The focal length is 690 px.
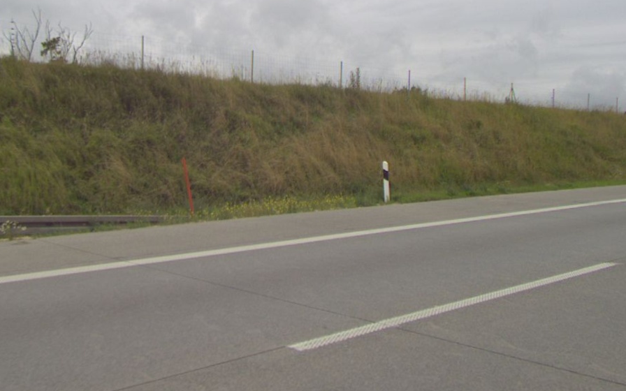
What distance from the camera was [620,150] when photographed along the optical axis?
137ft

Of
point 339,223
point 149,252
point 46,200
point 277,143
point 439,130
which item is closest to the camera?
point 149,252

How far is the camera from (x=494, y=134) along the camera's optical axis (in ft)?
109

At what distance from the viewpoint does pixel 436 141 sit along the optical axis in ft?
95.8

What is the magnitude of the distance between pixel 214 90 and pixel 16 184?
9.90 m

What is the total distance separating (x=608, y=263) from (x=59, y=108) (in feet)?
45.5

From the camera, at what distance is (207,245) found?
10136mm

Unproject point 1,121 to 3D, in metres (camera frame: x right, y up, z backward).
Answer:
(-7.60, 1.70, -15.93)

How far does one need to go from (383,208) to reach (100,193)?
21.7ft

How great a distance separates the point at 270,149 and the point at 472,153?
11361 millimetres

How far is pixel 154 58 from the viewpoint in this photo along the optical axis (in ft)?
74.8

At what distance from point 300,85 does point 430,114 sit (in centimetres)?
705

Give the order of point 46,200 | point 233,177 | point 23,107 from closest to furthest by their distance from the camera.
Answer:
point 46,200, point 23,107, point 233,177

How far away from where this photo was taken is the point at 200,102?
22025 mm

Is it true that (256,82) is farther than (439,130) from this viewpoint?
No

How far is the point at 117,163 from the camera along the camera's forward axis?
17.1 meters

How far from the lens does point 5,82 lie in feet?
56.7

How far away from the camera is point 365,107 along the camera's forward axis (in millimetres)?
28905

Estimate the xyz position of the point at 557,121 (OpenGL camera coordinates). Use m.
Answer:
(12.86, 3.92, -39.64)

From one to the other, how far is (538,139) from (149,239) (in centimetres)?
2894

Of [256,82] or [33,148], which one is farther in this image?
[256,82]

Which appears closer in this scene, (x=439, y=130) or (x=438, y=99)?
(x=439, y=130)

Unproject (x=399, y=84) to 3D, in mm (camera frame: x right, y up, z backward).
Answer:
(3759, 4814, -31733)
